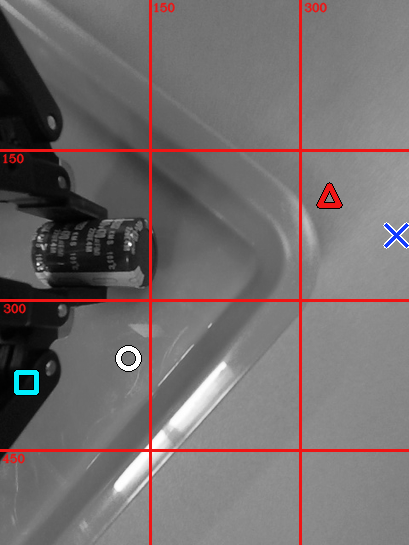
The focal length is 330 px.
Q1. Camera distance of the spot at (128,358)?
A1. 16.6cm

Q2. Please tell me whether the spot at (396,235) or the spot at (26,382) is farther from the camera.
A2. the spot at (396,235)

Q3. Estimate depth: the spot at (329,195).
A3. 15.5cm

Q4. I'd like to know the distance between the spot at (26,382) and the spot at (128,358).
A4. 7.1cm

